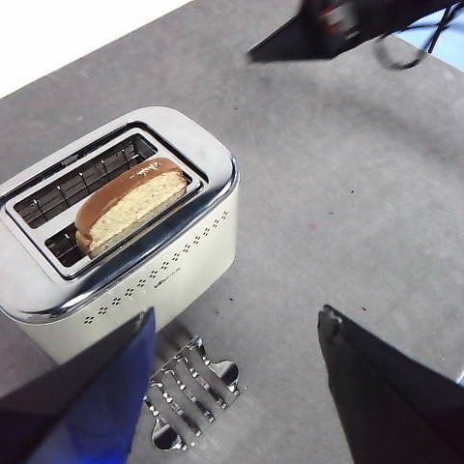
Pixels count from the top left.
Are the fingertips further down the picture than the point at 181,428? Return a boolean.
False.
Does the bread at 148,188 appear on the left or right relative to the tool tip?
Left.
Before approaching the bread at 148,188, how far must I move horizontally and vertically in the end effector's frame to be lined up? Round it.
It's 0.08 m left and 0.02 m down.
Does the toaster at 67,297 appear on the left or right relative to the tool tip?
Left.
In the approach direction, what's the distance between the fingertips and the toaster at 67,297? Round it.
0.20 m from the fingertips.
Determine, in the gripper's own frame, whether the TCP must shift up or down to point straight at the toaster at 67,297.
Move down.
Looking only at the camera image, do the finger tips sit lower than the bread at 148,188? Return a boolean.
True.
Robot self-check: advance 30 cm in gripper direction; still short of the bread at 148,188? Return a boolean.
False
